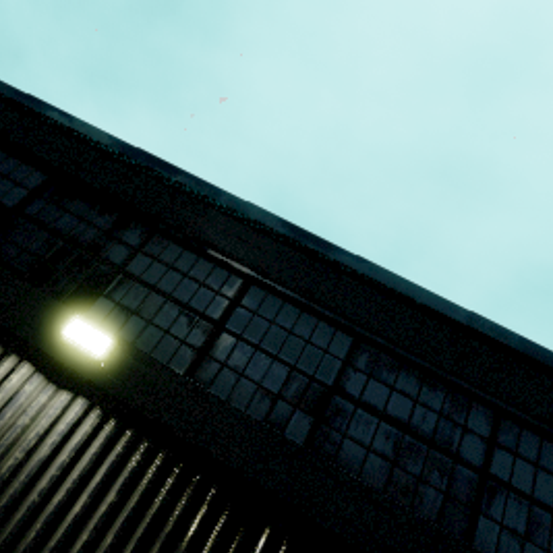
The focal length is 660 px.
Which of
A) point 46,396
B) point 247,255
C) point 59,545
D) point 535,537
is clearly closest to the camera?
point 59,545

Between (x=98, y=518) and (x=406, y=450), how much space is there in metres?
2.77

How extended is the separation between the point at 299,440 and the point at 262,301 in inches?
58.7

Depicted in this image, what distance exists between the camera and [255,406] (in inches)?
248

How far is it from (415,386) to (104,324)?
10.1 feet

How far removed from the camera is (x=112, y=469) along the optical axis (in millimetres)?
5496

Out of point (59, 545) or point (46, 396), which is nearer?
point (59, 545)

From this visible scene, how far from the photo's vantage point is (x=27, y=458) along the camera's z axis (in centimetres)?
537

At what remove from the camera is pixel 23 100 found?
307 inches

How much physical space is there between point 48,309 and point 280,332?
2.30m

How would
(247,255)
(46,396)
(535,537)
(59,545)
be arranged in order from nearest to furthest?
1. (59,545)
2. (46,396)
3. (535,537)
4. (247,255)

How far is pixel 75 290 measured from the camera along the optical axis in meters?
6.60

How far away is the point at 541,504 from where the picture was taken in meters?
6.40

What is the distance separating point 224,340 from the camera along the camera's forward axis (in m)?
6.66

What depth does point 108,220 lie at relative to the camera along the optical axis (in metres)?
7.27

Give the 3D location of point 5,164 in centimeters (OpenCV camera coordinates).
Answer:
(-322, -131, 744)

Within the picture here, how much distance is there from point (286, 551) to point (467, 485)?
1.82 metres

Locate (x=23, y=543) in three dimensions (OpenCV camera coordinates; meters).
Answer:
(-1.87, 1.94, 5.01)

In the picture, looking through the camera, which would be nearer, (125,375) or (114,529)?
(114,529)

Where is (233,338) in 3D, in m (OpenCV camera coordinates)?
(-0.45, 0.59, 6.70)

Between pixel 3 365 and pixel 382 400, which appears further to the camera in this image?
pixel 382 400

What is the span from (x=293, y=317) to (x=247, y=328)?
1.69 ft

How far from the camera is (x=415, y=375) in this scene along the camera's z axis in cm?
693
